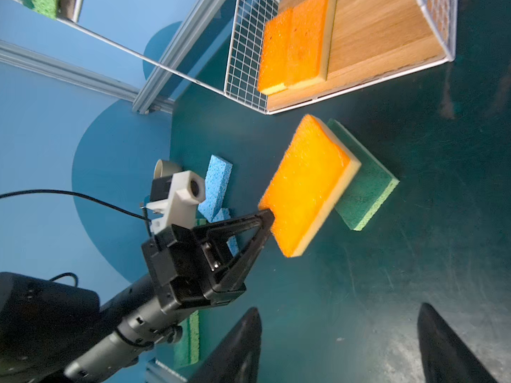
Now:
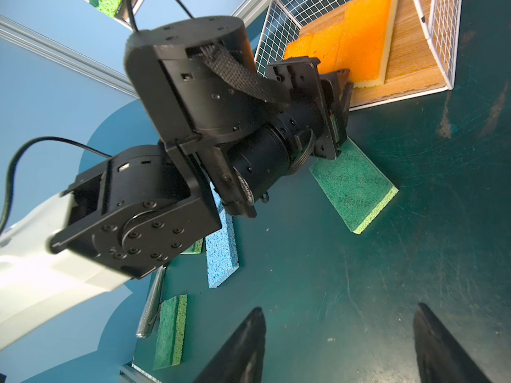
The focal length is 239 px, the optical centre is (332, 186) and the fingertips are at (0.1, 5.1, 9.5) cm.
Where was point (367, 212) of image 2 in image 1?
[367, 208]
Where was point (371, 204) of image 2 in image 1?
[371, 199]
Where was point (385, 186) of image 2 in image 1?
[385, 179]
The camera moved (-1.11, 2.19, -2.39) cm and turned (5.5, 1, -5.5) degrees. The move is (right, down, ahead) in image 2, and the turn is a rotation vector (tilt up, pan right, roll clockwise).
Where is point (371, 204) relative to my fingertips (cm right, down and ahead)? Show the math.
Match in image 1: (371, 199)
Lens distortion: small
Corrected for the turn = (371, 199) rotated by (-5.5, -1, 5.5) degrees = (365, 226)
Shift in y = 226 - 204 = 22 px
Pixels from centre = 226 - 186 = 40 px
Depth = (focal length * move down - pixels from centre * move ahead) / shift = (239 * 2.19 - 40 * (-2.39)) / 22 = (523.41 - (-95.6)) / 22 = 619.01 / 22 = 28.1 cm
Right of the camera = (x - centre x) * depth / focal length = (371 - 332) * 28.1 / 239 = 4.6 cm
Down from the camera = (y - centre y) * depth / focal length = (204 - 186) * 28.1 / 239 = 2.1 cm
From the fingertips = (right, down, depth) - fingertips = (4.6, 2.1, 28.1) - (0.1, 5.1, 9.5) = (4.5, -3.0, 18.6) cm
Would the fingertips close on that exact spot? no
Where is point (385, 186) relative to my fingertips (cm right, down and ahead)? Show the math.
Match in image 1: (385, 179)
Lens distortion: small
Corrected for the turn = (385, 179) rotated by (-5.5, -1, 5.5) degrees = (380, 207)
Shift in y = 207 - 186 = 21 px
Pixels from centre = 207 - 186 = 21 px
Depth = (focal length * move down - pixels from centre * move ahead) / shift = (239 * 2.19 - 21 * (-2.39)) / 21 = (523.41 - (-50.19)) / 21 = 573.6 / 21 = 27.3 cm
Right of the camera = (x - centre x) * depth / focal length = (385 - 332) * 27.3 / 239 = 6.1 cm
Down from the camera = (y - centre y) * depth / focal length = (186 - 186) * 27.3 / 239 = 0.0 cm
From the fingertips = (right, down, depth) - fingertips = (6.1, 0.0, 27.3) - (0.1, 5.1, 9.5) = (6.0, -5.1, 17.8) cm
Would the fingertips close on that exact spot? no
